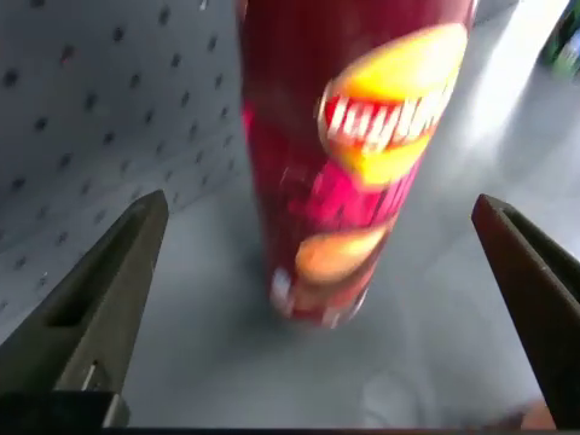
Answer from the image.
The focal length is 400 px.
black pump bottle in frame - No
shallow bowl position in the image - Not in this picture
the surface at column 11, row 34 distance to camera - 17 cm
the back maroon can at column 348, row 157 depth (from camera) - 12 cm
